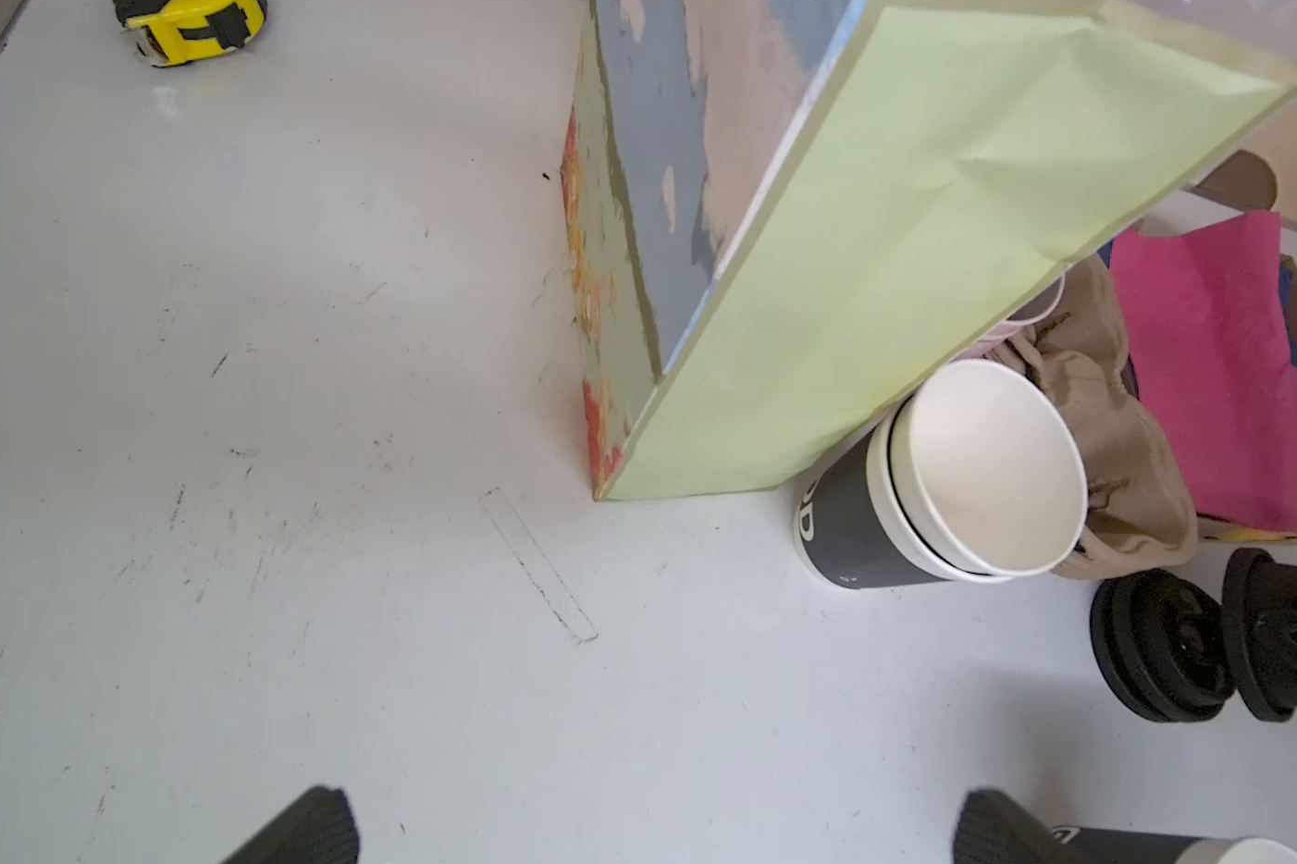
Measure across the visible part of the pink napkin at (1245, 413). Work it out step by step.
True size ≈ 20.4 cm
Opposite edges: (1185, 235), (1285, 531)
Size in the image = √((1285 - 1185)² + (531 - 235)²) = 312 px
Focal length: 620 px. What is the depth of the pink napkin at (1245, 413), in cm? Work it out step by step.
Depth = focal length × true size / size in the image = 620 × 20.4 / 312 = 40.5 cm
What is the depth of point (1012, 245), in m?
0.17
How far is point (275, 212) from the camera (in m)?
0.34
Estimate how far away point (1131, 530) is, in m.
0.37
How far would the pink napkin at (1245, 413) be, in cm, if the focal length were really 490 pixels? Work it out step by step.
Depth = focal length × true size / size in the image = 490 × 20.4 / 312 = 32.0 cm
